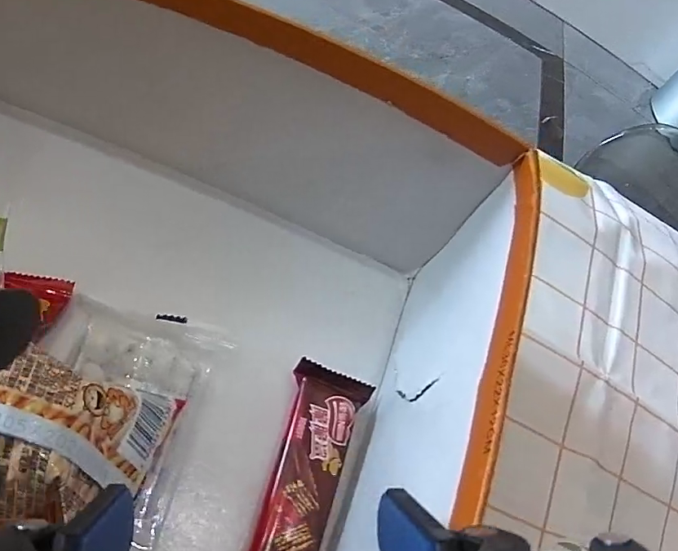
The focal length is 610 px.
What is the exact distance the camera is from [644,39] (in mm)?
1373

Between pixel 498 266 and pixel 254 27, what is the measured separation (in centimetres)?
12.5

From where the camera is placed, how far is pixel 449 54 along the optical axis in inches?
45.21

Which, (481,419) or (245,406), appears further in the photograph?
(245,406)

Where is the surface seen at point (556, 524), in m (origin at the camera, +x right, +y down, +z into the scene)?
(0.117, 0.125, 0.287)

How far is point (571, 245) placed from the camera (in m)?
0.383

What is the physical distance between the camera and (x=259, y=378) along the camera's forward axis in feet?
0.878

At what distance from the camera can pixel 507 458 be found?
11.60 inches

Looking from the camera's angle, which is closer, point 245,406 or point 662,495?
point 245,406

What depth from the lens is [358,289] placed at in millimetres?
305

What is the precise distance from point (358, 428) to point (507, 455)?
85 millimetres

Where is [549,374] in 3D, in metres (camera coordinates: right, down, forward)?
(0.119, 0.052, 0.328)

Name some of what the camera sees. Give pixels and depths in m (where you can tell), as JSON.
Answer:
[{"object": "clear bag", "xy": [145, 361]}, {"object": "peanut-print pack", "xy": [72, 410]}, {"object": "dark red wafer bar", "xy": [304, 499], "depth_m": 0.238}]

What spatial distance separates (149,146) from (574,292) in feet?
0.861

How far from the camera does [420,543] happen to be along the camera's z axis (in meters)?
0.100

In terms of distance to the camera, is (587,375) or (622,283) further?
(622,283)

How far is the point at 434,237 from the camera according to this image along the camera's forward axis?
0.285 metres

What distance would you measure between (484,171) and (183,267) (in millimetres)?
141
